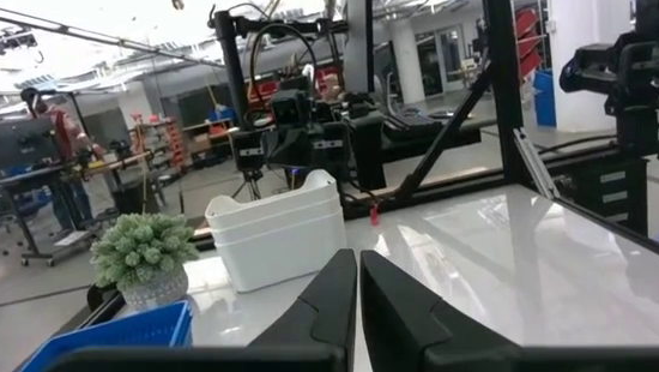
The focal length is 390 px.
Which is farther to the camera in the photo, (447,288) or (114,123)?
(114,123)

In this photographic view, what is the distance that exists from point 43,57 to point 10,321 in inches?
112.26

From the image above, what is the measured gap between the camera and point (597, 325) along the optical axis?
28.6 centimetres

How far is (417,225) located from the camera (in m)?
0.531

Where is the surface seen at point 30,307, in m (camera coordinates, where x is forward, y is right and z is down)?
(2.568, -2.052, 0.835)

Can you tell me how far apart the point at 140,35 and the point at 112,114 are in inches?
35.97

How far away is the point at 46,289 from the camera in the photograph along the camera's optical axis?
272.8 cm

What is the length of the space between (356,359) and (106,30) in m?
4.397

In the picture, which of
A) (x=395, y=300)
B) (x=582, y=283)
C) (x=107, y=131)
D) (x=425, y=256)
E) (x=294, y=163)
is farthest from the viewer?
(x=107, y=131)

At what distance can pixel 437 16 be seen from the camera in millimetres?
3664

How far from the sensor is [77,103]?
4112 millimetres

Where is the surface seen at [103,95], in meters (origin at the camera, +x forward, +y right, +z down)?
(4.188, -2.467, -0.986)

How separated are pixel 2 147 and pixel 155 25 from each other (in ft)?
5.866

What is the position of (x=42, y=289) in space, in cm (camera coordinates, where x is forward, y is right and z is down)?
(274.6, -210.1, 75.9)

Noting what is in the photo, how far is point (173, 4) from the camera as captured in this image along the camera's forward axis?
383.9 centimetres

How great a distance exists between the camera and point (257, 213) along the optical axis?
480 millimetres

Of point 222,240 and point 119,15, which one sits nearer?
point 222,240

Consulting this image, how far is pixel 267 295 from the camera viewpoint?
1.511ft

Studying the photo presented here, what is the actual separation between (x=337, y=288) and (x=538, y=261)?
0.368 meters

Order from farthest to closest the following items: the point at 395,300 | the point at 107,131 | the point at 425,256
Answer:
the point at 107,131, the point at 425,256, the point at 395,300

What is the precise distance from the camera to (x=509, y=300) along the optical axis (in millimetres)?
337

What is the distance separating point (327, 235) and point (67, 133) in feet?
13.352

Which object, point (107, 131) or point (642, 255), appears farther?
point (107, 131)
